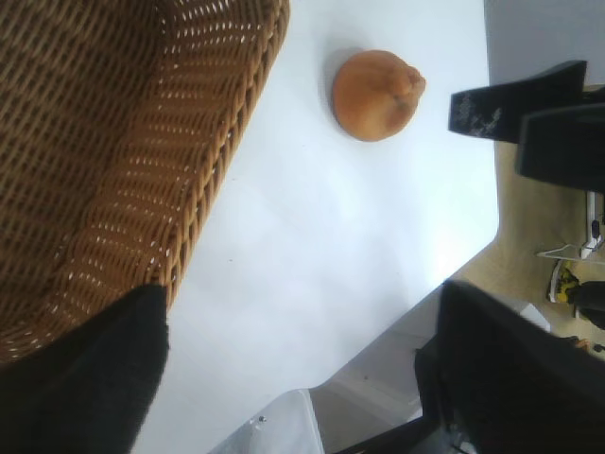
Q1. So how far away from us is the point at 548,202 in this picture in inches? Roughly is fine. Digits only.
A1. 121

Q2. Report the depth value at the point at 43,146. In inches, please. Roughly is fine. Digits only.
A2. 11

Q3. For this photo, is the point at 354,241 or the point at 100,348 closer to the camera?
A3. point at 100,348

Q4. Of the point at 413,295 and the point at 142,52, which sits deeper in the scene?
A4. point at 413,295

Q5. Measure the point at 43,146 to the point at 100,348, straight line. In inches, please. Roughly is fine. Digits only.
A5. 9

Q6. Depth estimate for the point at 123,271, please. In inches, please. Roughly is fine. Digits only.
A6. 11

